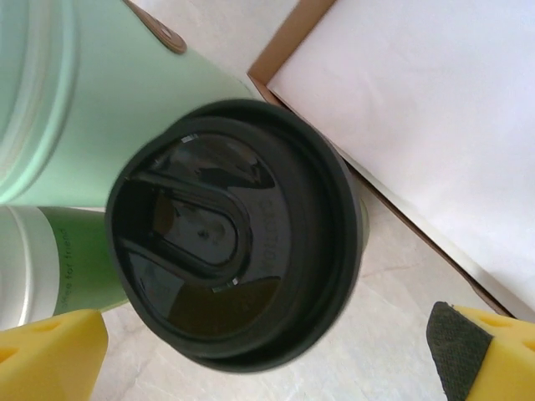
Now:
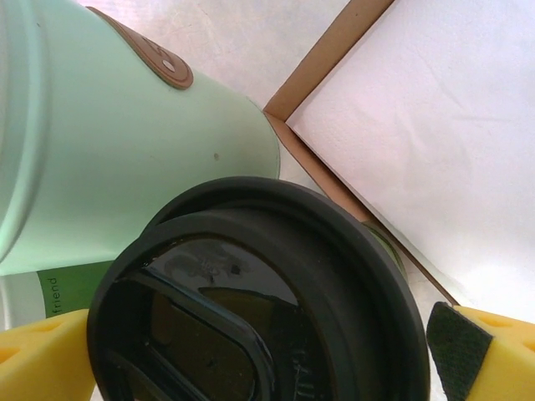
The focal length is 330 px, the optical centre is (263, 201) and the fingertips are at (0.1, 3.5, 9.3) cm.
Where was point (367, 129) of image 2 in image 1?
[334, 85]
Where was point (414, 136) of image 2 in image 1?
[372, 88]
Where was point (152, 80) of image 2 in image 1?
[154, 43]
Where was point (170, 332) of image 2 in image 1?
[169, 223]
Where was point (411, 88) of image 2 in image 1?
[369, 49]
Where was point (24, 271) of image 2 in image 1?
[43, 203]
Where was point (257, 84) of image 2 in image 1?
[240, 63]
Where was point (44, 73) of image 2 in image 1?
[74, 30]
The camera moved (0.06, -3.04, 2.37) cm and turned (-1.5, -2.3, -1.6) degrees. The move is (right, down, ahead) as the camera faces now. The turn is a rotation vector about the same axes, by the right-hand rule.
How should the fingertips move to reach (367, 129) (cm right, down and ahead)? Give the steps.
Match in image 1: (334, 85)
Lens distortion: small
With the camera's turn undone = (334, 85) rotated by (1.5, 2.3, 1.6) degrees = (352, 76)
Parallax in y = 76 − 129 = -53 px
Pixels from centre = 76 − 201 = -125 px
Depth = (focal length × move down − pixels from centre × move ahead) ÷ parallax = (330 × (-3.04) − (-125) × 2.37) ÷ (-53) = (-1003.2 − (-296.25)) ÷ (-53) = -706.95 ÷ (-53) = 13.3 cm
Right of the camera = (x − centre x) × depth ÷ focal length = (367 − 263) × 13.3 ÷ 330 = 4.2 cm
Down from the camera = (y − centre y) × depth ÷ focal length = (129 − 201) × 13.3 ÷ 330 = -2.9 cm
Offset = (right, down, depth) − fingertips = (4.2, -2.9, 13.3) − (0.1, 3.5, 9.3) = (4.1, -6.4, 4.0) cm
Would the fingertips close on that exact spot? no
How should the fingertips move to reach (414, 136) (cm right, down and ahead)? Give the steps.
Match in image 1: (372, 88)
Lens distortion: small
With the camera's turn undone = (372, 88) rotated by (1.5, 2.3, 1.6) degrees = (391, 80)
Parallax in y = 80 − 136 = -56 px
Pixels from centre = 80 − 201 = -121 px
Depth = (focal length × move down − pixels from centre × move ahead) ÷ parallax = (330 × (-3.04) − (-121) × 2.37) ÷ (-56) = (-1003.2 − (-286.77)) ÷ (-56) = -716.43 ÷ (-56) = 12.8 cm
Right of the camera = (x − centre x) × depth ÷ focal length = (414 − 263) × 12.8 ÷ 330 = 5.9 cm
Down from the camera = (y − centre y) × depth ÷ focal length = (136 − 201) × 12.8 ÷ 330 = -2.5 cm
Offset = (right, down, depth) − fingertips = (5.9, -2.5, 12.8) − (0.1, 3.5, 9.3) = (5.8, -6.0, 3.5) cm
Would the fingertips close on that exact spot? no
